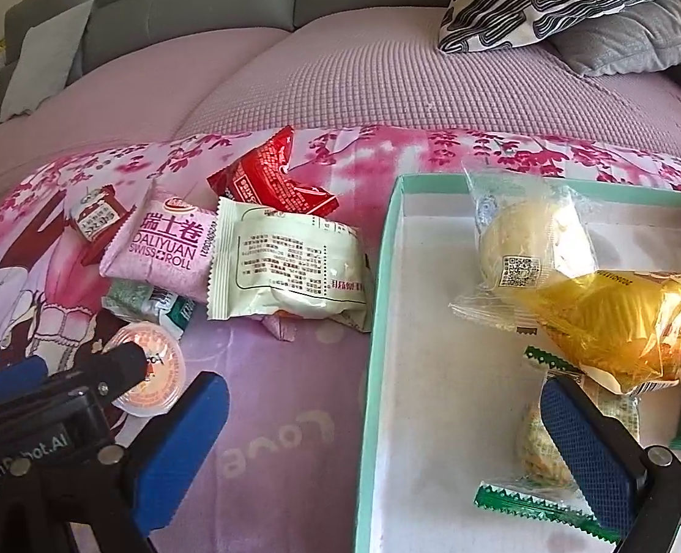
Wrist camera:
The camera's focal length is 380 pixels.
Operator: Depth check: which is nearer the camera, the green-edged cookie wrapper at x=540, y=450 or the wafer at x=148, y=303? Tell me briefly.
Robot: That's the green-edged cookie wrapper.
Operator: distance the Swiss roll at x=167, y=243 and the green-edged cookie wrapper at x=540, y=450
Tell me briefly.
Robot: Approximately 183 mm.
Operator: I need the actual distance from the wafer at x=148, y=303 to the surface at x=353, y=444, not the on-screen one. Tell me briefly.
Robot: ~131 mm
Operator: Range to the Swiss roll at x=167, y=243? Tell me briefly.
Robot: It's about 169 mm away.
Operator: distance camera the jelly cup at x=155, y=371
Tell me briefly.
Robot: About 171 mm.
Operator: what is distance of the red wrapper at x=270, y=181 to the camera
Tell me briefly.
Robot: Close to 213 mm.
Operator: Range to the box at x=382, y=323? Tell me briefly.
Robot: Depth: 161 mm.
